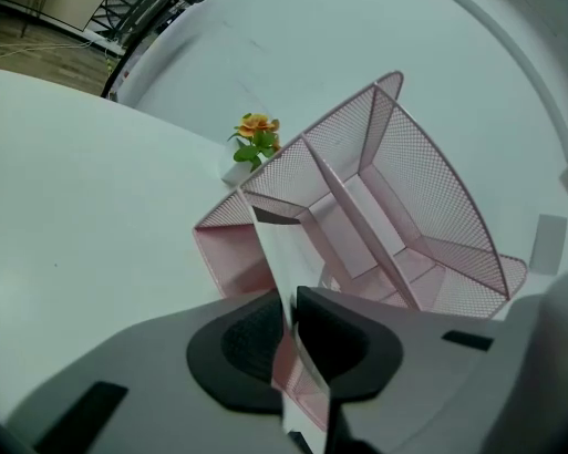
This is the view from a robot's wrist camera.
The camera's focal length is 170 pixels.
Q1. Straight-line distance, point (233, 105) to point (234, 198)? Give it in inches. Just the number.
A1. 21.8

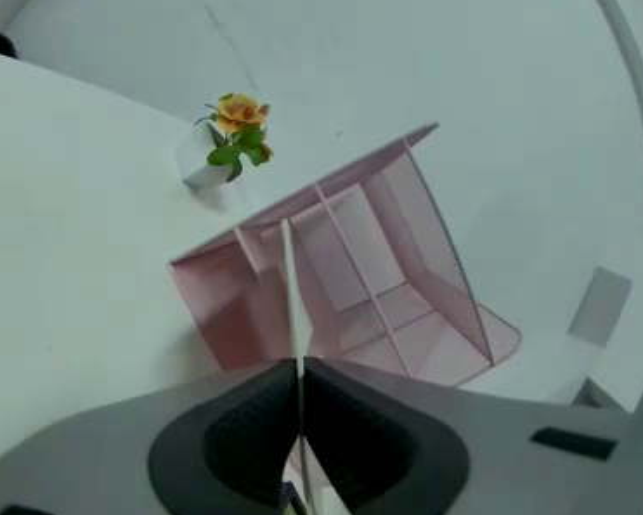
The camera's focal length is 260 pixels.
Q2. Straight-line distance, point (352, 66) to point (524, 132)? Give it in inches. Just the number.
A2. 17.5

